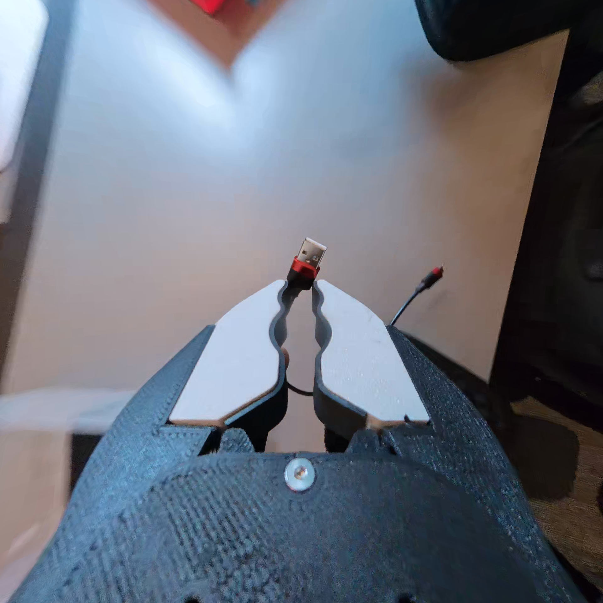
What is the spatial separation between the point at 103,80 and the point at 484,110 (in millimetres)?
445

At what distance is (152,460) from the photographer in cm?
5.5

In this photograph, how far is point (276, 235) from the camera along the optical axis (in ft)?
0.953

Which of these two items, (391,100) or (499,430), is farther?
(391,100)

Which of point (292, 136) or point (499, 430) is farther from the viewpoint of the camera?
point (292, 136)

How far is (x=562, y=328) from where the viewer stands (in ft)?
0.798

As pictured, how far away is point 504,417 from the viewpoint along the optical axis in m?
0.249

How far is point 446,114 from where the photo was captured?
0.274 meters

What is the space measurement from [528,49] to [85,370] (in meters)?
0.612

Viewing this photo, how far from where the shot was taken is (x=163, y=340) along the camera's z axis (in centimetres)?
30.1

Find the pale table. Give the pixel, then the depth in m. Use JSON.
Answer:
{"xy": [228, 179], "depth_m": 0.296}

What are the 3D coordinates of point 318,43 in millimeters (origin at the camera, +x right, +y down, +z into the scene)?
(20, -292, 287)

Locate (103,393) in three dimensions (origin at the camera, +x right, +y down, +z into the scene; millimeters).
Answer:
(-237, 110, 302)

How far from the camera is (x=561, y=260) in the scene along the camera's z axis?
0.786 ft

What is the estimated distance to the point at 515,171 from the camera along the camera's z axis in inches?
10.50

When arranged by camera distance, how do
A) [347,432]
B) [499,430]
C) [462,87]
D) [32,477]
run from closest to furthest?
[347,432], [499,430], [462,87], [32,477]

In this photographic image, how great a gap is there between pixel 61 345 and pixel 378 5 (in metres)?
0.542

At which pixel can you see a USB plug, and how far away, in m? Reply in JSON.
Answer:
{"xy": [306, 262], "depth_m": 0.129}

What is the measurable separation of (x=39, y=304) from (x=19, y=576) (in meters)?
0.316
